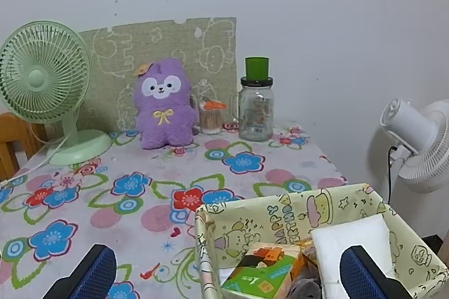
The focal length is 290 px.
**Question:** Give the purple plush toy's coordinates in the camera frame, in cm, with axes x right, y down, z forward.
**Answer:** (-13.7, -10.9, 62.4)

